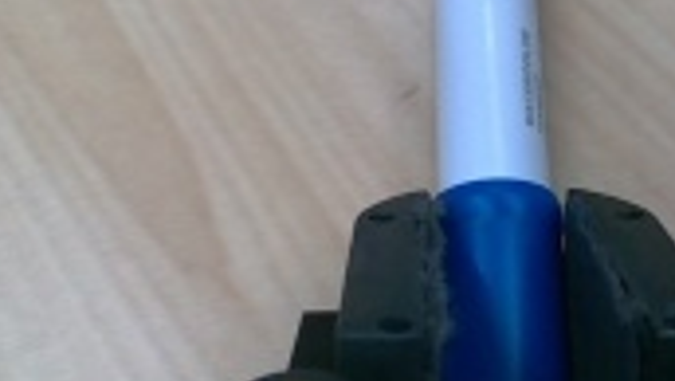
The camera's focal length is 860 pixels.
Question: Estimate the camera's range to the surface at (x=406, y=186).
Answer: 11.8 centimetres

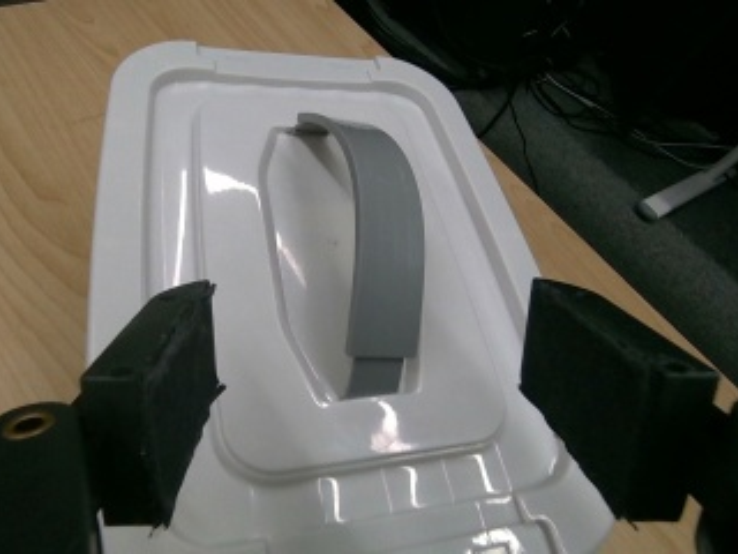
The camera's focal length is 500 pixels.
Question: Estimate the camera's range to the surface at (x=709, y=190).
Answer: 172.2 centimetres

